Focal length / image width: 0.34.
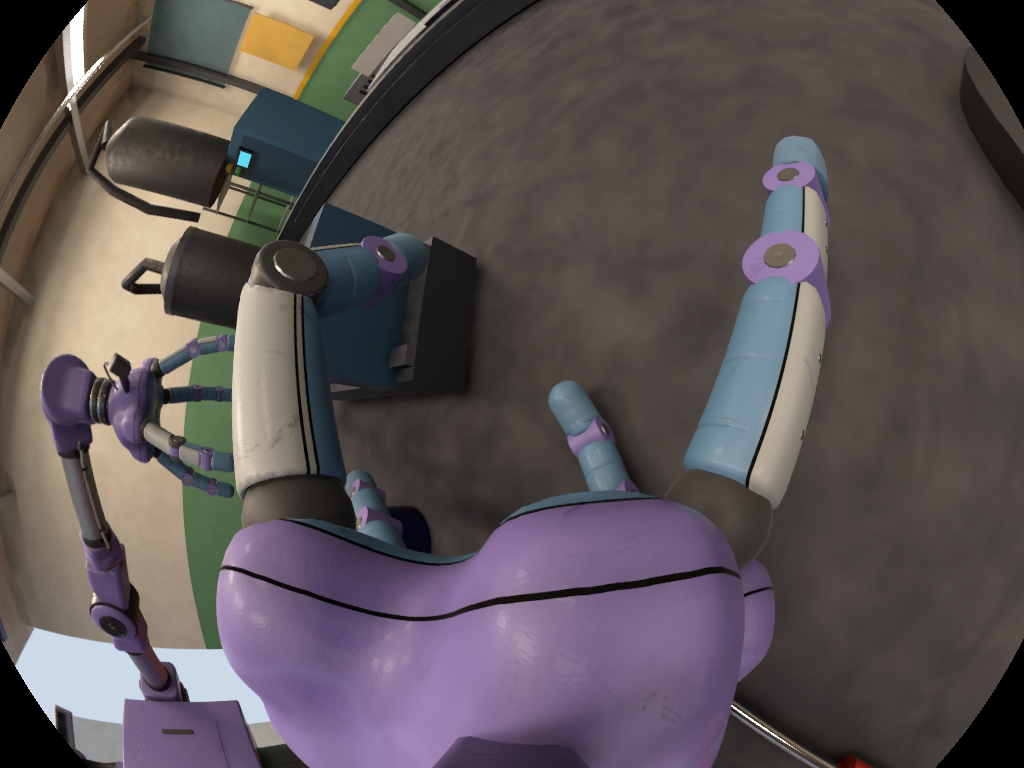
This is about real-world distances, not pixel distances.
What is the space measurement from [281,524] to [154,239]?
580.1 cm

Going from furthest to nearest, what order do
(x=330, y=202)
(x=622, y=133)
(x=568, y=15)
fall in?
1. (x=330, y=202)
2. (x=568, y=15)
3. (x=622, y=133)

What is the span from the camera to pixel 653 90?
0.642 ft

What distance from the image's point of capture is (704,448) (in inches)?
2.18

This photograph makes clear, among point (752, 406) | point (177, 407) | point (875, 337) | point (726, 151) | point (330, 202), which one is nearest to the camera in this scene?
point (752, 406)

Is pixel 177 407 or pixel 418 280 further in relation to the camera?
pixel 177 407

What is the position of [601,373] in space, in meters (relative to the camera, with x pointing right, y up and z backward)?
(0.054, 0.006, -0.203)

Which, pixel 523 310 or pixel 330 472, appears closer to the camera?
pixel 330 472

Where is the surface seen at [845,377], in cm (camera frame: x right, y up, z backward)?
(15.7, 0.3, -10.8)

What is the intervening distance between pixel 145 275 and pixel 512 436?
18.235 feet

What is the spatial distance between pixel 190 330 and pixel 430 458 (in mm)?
5100

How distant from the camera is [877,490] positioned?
88 mm

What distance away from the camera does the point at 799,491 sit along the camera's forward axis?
0.12m

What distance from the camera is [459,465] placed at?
27.5 centimetres

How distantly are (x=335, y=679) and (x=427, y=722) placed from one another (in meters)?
0.01

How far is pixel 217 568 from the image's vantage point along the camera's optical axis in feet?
9.87

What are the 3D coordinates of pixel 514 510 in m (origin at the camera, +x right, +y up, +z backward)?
(0.002, -0.088, -0.230)

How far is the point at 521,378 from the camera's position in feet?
0.80

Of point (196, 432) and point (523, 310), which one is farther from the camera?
point (196, 432)

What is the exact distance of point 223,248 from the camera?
3.583 ft

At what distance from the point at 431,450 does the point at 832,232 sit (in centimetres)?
33.9

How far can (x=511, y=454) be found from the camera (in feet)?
0.79

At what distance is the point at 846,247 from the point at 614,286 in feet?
0.48
